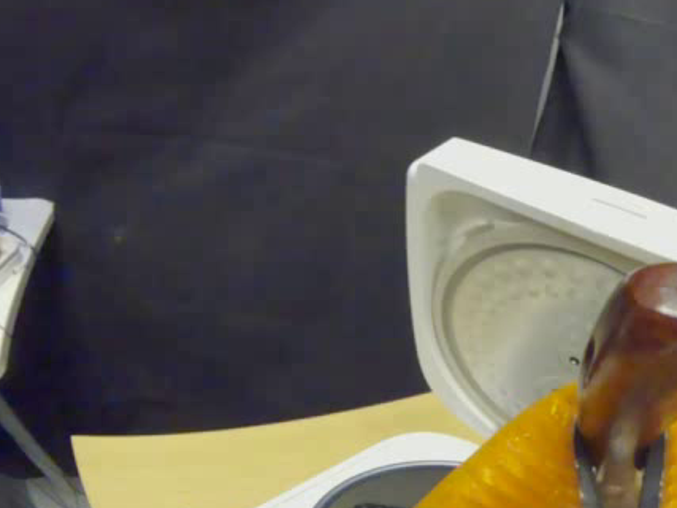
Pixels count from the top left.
Looking through the camera, the surface at 254,473 is about 0.548 m away.
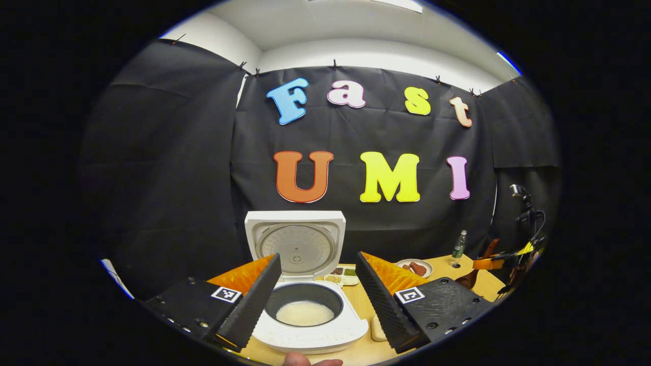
Looking through the camera, the surface at 362,138 is about 0.806 m away.
